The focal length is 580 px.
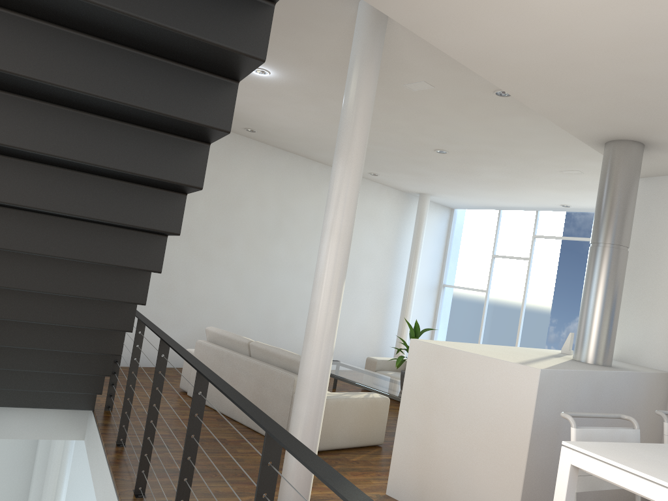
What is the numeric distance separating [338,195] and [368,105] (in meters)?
0.44

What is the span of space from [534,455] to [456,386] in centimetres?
47

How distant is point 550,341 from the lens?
7.15m

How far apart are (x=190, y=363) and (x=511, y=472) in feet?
5.04

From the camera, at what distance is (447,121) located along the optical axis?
4333 millimetres

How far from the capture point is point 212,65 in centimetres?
173

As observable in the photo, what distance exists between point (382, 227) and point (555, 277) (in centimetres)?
225

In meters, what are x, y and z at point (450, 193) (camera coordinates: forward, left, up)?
(7.24, -1.46, 0.90)

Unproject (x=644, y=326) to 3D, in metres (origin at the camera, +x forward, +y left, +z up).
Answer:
(4.06, -2.18, -0.43)

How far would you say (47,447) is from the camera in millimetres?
4978

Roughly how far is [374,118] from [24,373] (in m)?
3.02

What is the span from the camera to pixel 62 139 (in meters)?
1.85

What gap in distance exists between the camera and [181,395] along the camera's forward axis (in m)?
4.55

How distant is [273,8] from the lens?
163 cm

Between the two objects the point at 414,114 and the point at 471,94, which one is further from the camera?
the point at 414,114

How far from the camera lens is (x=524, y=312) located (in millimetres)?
7449

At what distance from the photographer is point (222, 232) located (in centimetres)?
587

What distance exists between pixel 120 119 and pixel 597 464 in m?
1.78

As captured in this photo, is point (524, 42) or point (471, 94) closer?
point (524, 42)

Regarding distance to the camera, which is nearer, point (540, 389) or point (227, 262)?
point (540, 389)

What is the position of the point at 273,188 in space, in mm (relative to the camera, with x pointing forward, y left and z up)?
(6251, 659, 830)

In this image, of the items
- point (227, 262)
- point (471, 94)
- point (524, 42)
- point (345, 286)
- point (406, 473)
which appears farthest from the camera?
point (345, 286)

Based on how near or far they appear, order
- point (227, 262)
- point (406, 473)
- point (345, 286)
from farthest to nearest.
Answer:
1. point (345, 286)
2. point (227, 262)
3. point (406, 473)
